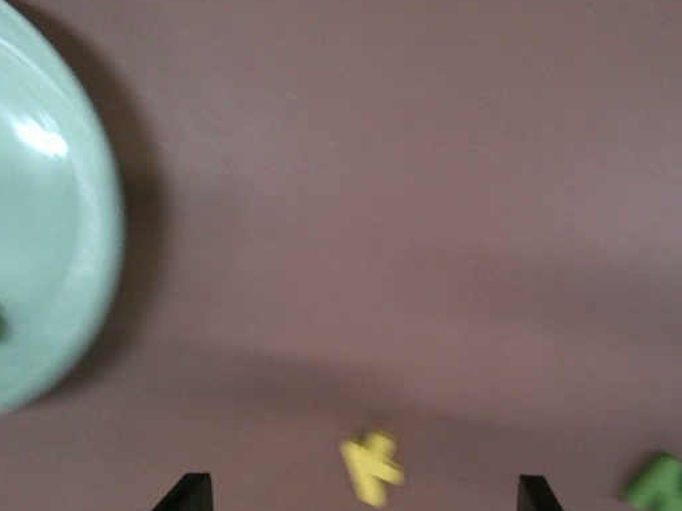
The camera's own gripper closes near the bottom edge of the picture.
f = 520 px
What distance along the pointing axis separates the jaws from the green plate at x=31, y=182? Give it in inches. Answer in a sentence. The axial distance from the jaws to the green plate at x=31, y=182 is 3.2 in.
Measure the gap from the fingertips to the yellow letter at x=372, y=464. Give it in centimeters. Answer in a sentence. The yellow letter at x=372, y=464 sits 9.0 cm from the gripper's fingertips.
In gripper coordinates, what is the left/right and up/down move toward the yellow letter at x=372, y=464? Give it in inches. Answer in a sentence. Aligning the claw with the yellow letter at x=372, y=464 in the end effector's frame takes 0.1 in to the left and 0.9 in down.
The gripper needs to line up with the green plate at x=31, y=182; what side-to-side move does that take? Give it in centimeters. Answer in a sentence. The left/right displacement of the green plate at x=31, y=182 relative to the tool tip is 15.8 cm to the left.
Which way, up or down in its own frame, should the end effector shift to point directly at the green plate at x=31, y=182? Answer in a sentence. In gripper coordinates, pointing straight at the green plate at x=31, y=182 requires the gripper to move up.
